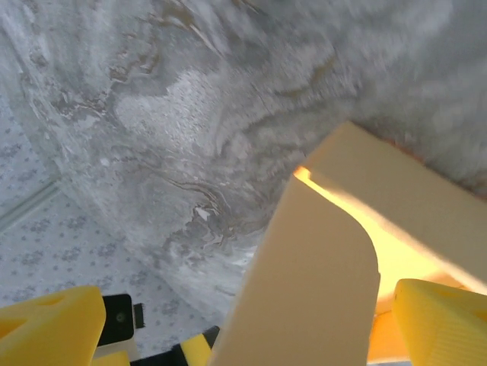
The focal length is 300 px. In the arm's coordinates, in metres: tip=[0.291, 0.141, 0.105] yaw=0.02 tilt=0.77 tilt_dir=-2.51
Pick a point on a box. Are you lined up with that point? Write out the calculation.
Box: at (319, 275)
Spot straight below the gripper: (247, 296)
Error right in the image ≈ 0.015 m
Error up in the image ≈ 0.004 m
Image right, in the arm's axes = (cos(yaw), sin(yaw)) = (cos(0.02), sin(0.02)) = (1.000, 0.020)
Image up, in the arm's axes = (-sin(yaw), cos(yaw)) = (-0.020, 1.000)
Move = error right * image right + error up * image up = 0.015 * (1.000, 0.020) + 0.004 * (-0.020, 1.000) = (0.015, 0.004) m
Target = tip + move = (0.291, 0.141) + (0.015, 0.004) = (0.306, 0.145) m
Length of the move = sqrt(0.015^2 + 0.004^2) = 0.016 m
Lined up (within 0.02 m)? 0.016 < 0.02, so yes
